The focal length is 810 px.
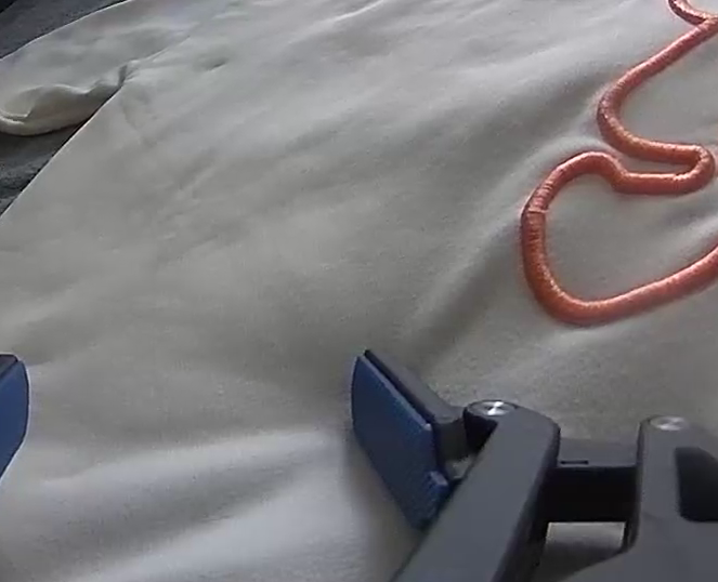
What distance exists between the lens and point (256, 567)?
4.89 inches

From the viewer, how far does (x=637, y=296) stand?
0.452 feet

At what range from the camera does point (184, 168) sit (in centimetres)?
24.5

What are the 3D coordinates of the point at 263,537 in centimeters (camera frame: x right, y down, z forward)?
(-1.4, 4.1, 12.9)

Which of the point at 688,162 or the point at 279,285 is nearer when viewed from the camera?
the point at 688,162

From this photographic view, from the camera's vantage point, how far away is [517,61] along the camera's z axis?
0.698 feet

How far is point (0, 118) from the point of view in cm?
37.3

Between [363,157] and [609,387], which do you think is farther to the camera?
[363,157]

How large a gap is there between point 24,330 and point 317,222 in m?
0.09

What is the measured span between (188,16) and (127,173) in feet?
0.63

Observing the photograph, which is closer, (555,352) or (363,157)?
(555,352)

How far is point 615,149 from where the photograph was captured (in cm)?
16.9

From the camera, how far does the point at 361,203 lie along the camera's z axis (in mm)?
194

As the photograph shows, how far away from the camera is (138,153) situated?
0.27m

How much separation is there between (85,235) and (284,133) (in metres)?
0.07

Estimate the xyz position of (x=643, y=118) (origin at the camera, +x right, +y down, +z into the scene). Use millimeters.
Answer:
(65, -36, 171)

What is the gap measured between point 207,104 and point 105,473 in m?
0.16

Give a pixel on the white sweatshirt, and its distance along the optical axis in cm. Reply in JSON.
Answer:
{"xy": [391, 122], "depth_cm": 21.7}
